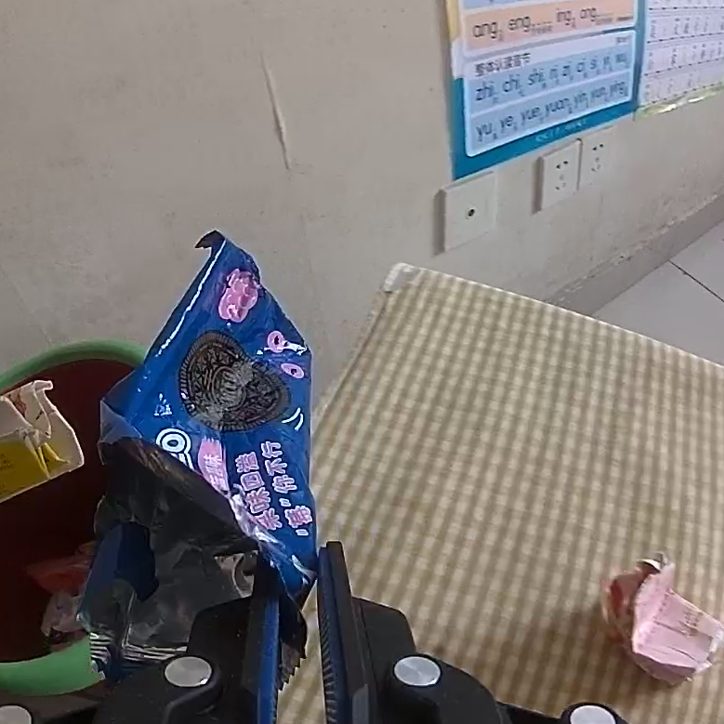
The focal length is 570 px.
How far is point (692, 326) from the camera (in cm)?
89.4
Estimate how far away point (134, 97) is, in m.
0.365
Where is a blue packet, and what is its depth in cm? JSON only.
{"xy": [243, 363], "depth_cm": 14.7}
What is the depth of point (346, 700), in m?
0.076
